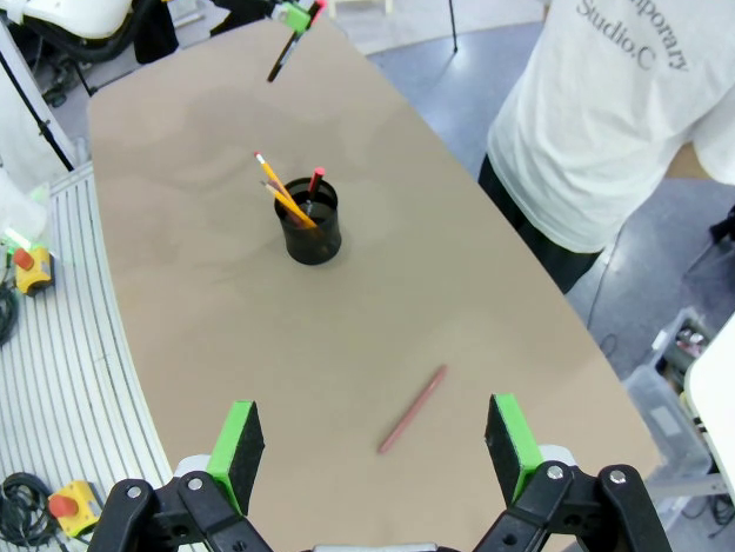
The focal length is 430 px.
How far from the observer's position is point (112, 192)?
2.204 feet

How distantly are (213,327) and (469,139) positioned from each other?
1778 millimetres

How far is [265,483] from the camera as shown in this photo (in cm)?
47.6

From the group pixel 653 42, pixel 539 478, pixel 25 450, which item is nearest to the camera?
pixel 539 478

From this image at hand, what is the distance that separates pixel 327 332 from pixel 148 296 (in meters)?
0.280

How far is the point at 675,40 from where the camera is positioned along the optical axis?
374 mm

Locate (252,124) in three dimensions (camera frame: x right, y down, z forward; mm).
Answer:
(-213, -282, 739)

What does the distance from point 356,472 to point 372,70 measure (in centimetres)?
74.0

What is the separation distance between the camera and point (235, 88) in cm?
78.7

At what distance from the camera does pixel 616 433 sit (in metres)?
0.499

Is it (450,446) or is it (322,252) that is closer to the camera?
(450,446)

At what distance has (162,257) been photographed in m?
0.615

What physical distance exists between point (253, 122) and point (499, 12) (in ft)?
9.113

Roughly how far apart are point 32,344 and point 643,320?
2.094 metres

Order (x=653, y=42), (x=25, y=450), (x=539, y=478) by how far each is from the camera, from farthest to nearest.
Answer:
(x=25, y=450)
(x=653, y=42)
(x=539, y=478)

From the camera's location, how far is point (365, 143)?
716 mm

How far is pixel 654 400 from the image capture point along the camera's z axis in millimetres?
1315

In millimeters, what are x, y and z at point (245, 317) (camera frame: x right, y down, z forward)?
(-170, 57, 574)

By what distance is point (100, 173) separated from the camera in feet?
2.273

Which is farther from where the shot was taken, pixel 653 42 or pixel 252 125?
pixel 252 125

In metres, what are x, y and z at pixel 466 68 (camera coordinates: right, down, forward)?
(0.582, -1.227, 2.279)

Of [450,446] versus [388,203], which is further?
[388,203]

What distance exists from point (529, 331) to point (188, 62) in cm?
89.4
